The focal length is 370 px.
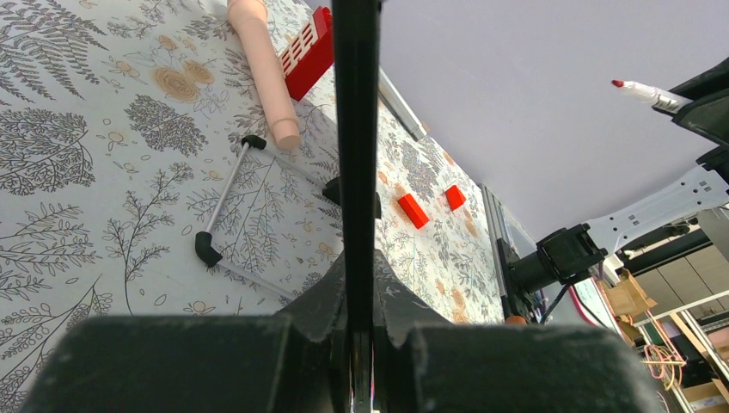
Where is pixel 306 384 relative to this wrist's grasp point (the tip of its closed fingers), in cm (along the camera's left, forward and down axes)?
(0.6, -10.1, 0.4)

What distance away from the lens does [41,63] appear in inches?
9.74

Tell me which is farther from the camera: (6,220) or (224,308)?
(224,308)

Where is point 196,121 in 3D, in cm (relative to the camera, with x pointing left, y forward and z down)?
(15.0, 32.4, -7.8)

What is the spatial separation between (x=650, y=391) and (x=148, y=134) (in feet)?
1.05

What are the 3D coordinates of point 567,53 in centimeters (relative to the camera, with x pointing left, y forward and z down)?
(-40.3, 73.3, -31.3)

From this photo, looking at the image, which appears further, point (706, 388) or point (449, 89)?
point (706, 388)

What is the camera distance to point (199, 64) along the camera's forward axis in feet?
1.22

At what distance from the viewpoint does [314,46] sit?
42.4 centimetres

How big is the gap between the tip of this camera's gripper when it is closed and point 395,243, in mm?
309

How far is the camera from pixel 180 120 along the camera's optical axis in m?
0.31

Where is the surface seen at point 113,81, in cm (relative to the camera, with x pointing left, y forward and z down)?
(19.5, 28.2, -10.0)

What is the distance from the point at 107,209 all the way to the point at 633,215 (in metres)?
0.68

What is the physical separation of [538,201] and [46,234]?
959 mm

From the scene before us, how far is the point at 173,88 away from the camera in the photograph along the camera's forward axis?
32.6 centimetres

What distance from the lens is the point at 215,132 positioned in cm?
33.5

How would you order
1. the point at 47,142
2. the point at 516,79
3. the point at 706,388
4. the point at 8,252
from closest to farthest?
1. the point at 8,252
2. the point at 47,142
3. the point at 516,79
4. the point at 706,388

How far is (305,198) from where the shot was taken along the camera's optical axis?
0.38 metres

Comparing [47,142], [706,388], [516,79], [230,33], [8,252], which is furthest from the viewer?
[706,388]

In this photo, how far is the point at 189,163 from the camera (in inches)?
11.51

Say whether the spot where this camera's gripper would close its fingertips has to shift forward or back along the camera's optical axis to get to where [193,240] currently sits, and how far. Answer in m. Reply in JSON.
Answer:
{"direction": "forward", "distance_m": 0.108}

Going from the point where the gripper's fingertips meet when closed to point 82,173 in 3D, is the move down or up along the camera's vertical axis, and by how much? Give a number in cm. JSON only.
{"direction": "up", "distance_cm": 4.2}

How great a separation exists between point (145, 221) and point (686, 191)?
2.284 ft

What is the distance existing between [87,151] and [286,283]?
0.16 m

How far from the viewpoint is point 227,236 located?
0.28 m

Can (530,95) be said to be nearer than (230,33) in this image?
No

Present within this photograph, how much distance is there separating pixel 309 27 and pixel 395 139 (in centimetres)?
26.0
